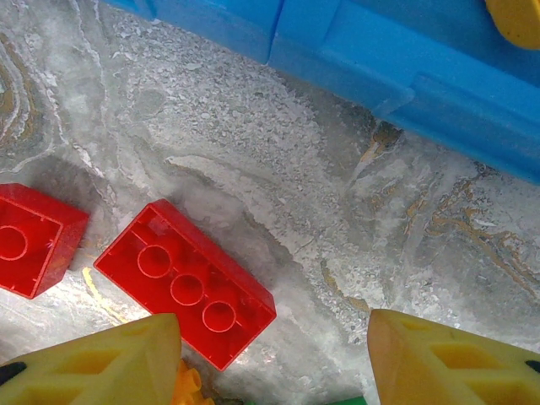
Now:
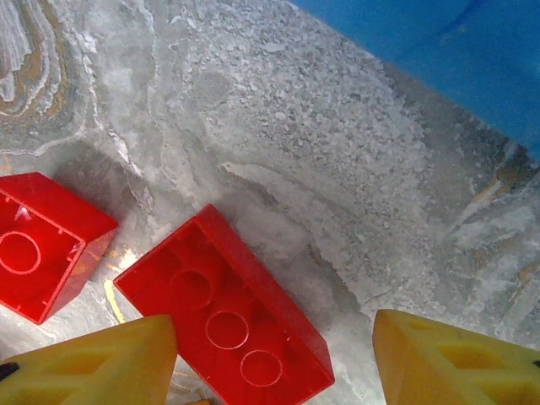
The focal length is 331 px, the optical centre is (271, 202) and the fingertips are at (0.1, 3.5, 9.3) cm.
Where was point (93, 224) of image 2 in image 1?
[68, 215]
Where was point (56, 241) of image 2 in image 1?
[39, 230]
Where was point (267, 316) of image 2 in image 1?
[219, 275]
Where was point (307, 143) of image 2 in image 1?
[229, 134]
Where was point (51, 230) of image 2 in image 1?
[34, 222]
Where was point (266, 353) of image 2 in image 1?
[221, 303]
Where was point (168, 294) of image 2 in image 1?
[137, 268]
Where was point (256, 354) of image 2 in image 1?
[214, 306]
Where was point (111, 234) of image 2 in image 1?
[84, 227]
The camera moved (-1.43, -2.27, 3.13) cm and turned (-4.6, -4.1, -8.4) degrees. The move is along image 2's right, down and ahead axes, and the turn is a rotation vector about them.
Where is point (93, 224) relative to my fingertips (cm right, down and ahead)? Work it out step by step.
Same point in image 1: (68, 215)
Lens distortion: small
With the camera's turn undone = (68, 215) rotated by (4.6, 4.1, 8.4) degrees = (101, 161)
Shift in y = 161 − 224 = -63 px
Pixels from centre = 161 − 202 = -41 px
Depth = (focal length × move down − pixels from centre × move ahead) ÷ shift = (331 × (-2.27) − (-41) × 3.13) ÷ (-63) = (-751.37 − (-128.33)) ÷ (-63) = -623.04 ÷ (-63) = 9.9 cm
Right of the camera = (x − centre x) × depth ÷ focal length = (93 − 271) × 9.9 ÷ 331 = -5.3 cm
Down from the camera = (y − centre y) × depth ÷ focal length = (224 − 202) × 9.9 ÷ 331 = 0.7 cm
Offset = (right, down, depth) − fingertips = (-5.3, 0.7, 9.9) − (0.1, 3.5, 9.3) = (-5.4, -2.8, 0.6) cm
Is that point where the fingertips would close? no
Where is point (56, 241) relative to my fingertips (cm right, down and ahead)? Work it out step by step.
Same point in image 1: (39, 230)
Lens distortion: small
With the camera's turn undone = (39, 230) rotated by (4.6, 4.1, 8.4) degrees = (73, 172)
Shift in y = 172 − 241 = -69 px
Pixels from centre = 172 − 202 = -30 px
Depth = (focal length × move down − pixels from centre × move ahead) ÷ shift = (331 × (-2.27) − (-30) × 3.13) ÷ (-69) = (-751.37 − (-93.9)) ÷ (-69) = -657.47 ÷ (-69) = 9.5 cm
Right of the camera = (x − centre x) × depth ÷ focal length = (56 − 271) × 9.5 ÷ 331 = -6.2 cm
Down from the camera = (y − centre y) × depth ÷ focal length = (241 − 202) × 9.5 ÷ 331 = 1.1 cm
Offset = (right, down, depth) − fingertips = (-6.2, 1.1, 9.5) − (0.1, 3.5, 9.3) = (-6.3, -2.4, 0.2) cm
Is that point where the fingertips would close? no
